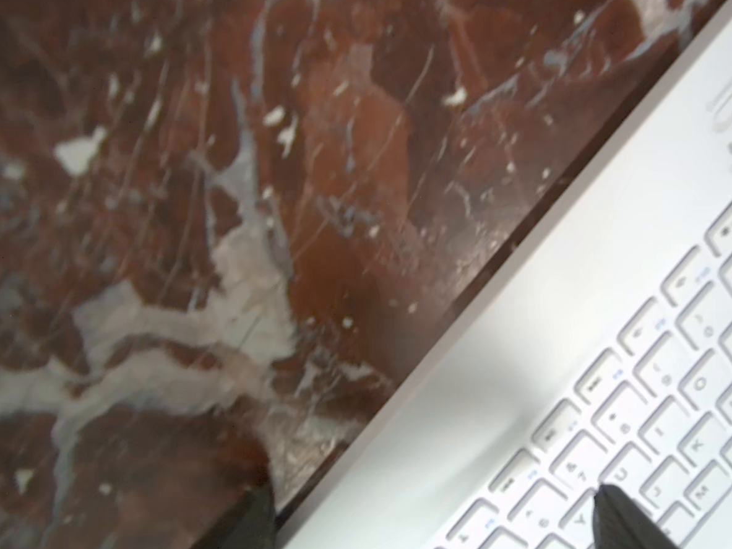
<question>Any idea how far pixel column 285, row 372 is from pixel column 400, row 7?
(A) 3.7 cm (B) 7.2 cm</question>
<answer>B</answer>
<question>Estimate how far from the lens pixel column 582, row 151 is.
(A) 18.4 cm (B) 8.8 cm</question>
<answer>B</answer>
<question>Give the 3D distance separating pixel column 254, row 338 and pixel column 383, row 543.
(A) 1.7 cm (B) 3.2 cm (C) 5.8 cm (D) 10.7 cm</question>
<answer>C</answer>
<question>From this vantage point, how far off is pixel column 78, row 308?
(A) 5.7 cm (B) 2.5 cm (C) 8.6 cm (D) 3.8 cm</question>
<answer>C</answer>
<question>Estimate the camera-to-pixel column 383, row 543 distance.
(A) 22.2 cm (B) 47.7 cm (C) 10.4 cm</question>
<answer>C</answer>
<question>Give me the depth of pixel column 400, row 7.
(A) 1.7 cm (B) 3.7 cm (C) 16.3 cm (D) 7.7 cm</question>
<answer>D</answer>
